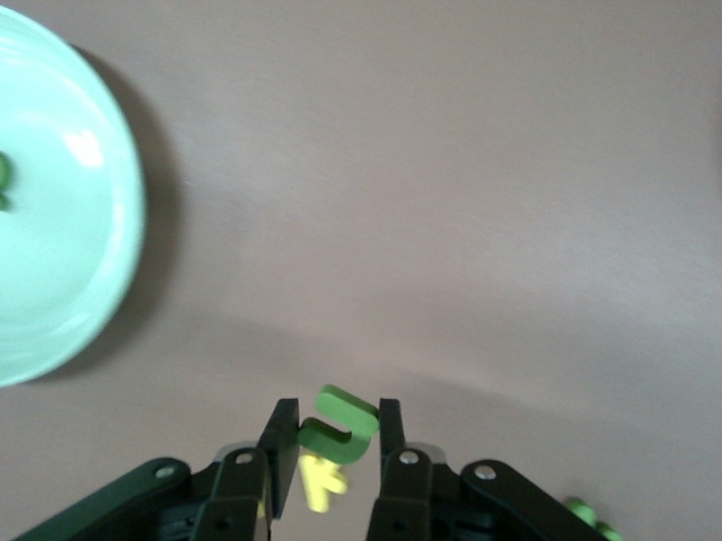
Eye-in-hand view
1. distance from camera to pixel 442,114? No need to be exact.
230 mm
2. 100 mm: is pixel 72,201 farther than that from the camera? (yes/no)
Yes
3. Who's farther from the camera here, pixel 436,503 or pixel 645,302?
Pixel 645,302
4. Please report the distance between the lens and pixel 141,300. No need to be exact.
247 mm
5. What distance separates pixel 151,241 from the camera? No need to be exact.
243 mm
